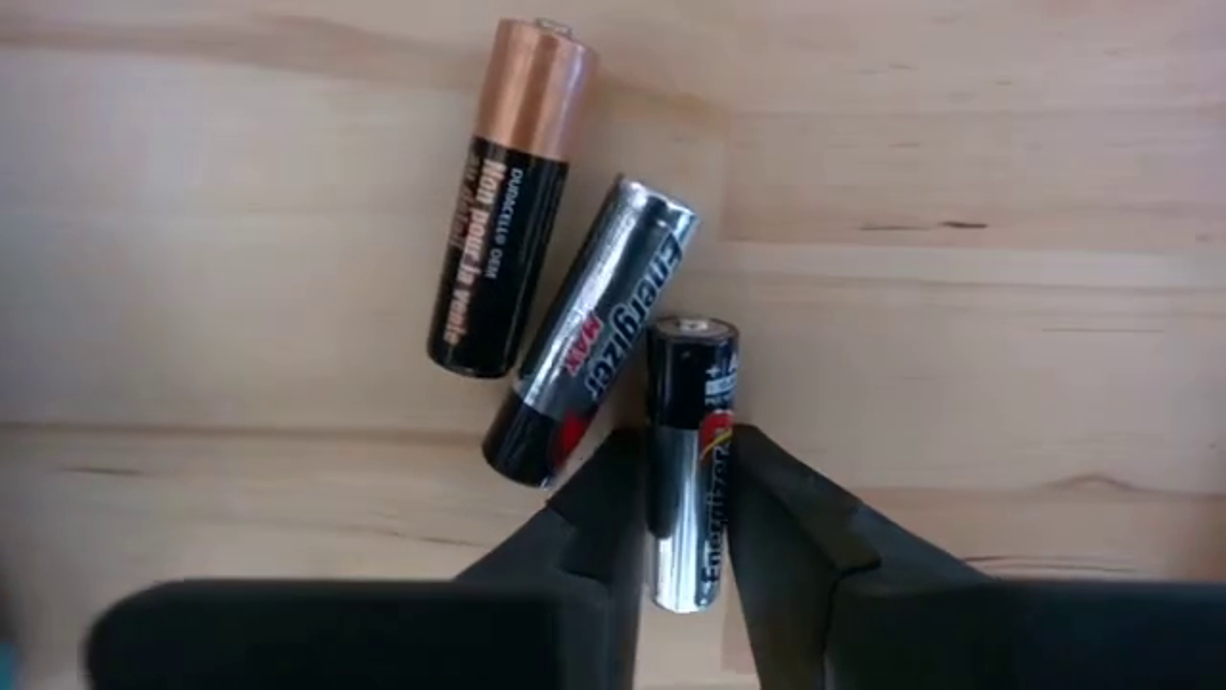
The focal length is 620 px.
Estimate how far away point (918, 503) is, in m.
0.100
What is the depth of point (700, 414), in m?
0.080
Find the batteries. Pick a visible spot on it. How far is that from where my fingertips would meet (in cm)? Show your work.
Where the fingertips would meet: at (680, 458), depth ≈ 10.9 cm
Batteries: at (682, 451), depth ≈ 8.2 cm
Ahead = object depth - fingertip depth = 8.2 - 10.9 = -2.7 cm
Right of the fingertips ≈ -0.2 cm
Down from the fingertips ≈ -0.5 cm
Total distance = √(ahead² + right² + down²) = √((-2.7)² + (-0.2)² + (-0.5)²) = 2.8 cm
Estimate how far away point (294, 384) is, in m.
0.090
